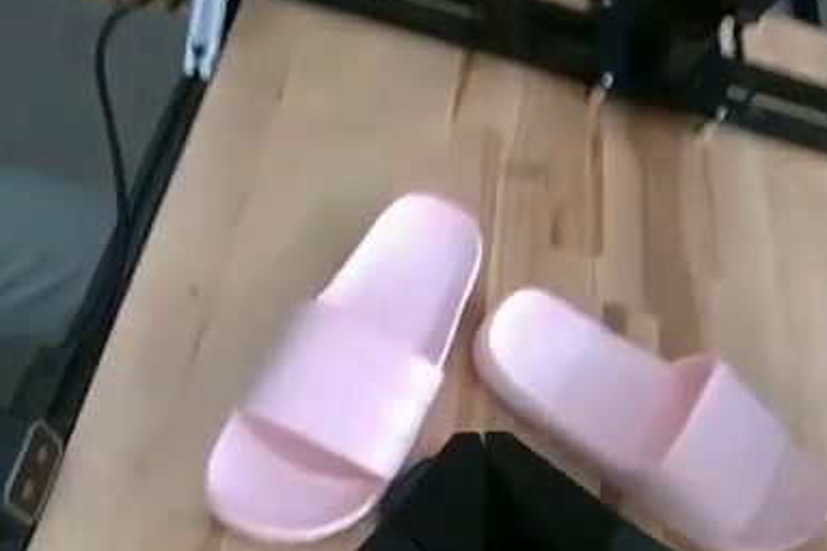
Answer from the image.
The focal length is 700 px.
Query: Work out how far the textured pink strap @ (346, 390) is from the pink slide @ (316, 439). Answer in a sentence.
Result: The real-world distance between the textured pink strap @ (346, 390) and the pink slide @ (316, 439) is approximately 3.0 centimeters.
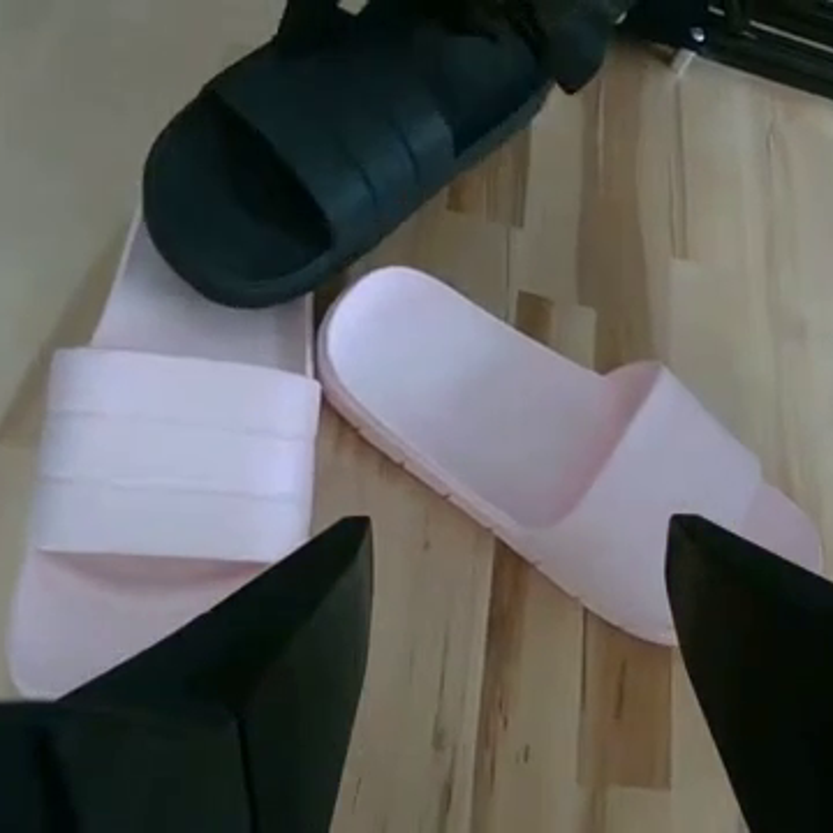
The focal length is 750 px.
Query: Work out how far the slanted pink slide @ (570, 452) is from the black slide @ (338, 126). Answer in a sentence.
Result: The real-world distance between the slanted pink slide @ (570, 452) and the black slide @ (338, 126) is approximately 16.3 centimeters.
